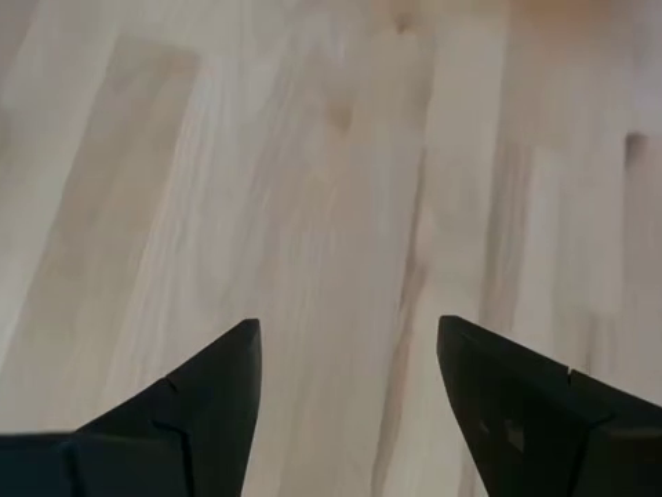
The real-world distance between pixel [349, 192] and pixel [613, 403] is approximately 8.1 in.
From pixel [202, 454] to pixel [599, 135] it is 13.2 in.
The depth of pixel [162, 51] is 10.0 in.
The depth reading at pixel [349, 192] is 10.2 in.
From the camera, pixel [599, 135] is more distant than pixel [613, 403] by 9.7 in.
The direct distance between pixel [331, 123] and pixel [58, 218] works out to 6.3 in.
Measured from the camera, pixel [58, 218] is 8.7 in away.
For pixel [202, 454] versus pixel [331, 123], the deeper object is pixel [331, 123].
